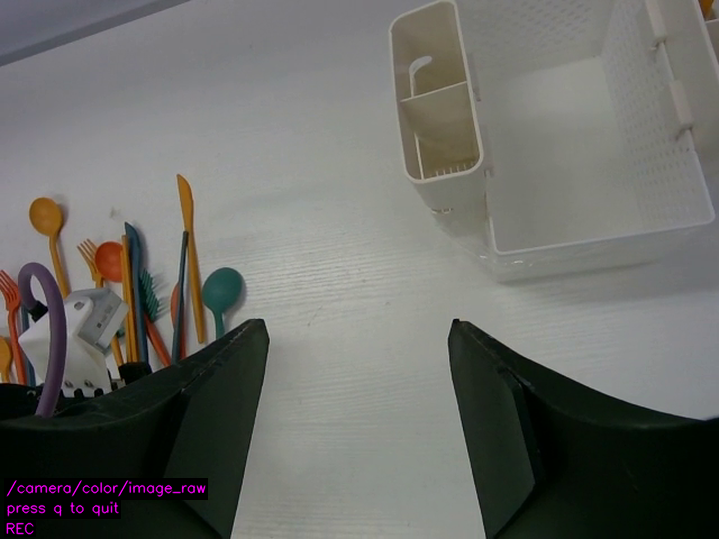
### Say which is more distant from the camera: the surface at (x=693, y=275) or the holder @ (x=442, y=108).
The surface at (x=693, y=275)

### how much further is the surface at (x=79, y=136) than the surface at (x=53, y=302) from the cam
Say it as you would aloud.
Two hundred forty-nine millimetres

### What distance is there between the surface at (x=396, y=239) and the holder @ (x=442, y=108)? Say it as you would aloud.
One hundred thirty-nine millimetres

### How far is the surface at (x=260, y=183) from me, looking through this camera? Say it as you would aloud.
Four hundred forty-six millimetres

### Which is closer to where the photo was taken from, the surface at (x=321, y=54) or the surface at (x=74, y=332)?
The surface at (x=74, y=332)

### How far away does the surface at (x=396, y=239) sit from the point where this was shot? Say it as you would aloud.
Three hundred ninety-four millimetres

